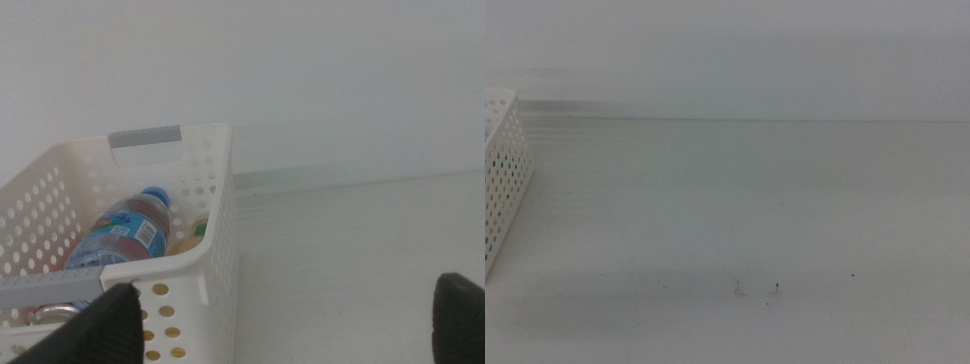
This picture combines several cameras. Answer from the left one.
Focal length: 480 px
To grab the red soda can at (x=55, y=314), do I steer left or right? left
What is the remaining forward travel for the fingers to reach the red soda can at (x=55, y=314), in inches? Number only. 4.3
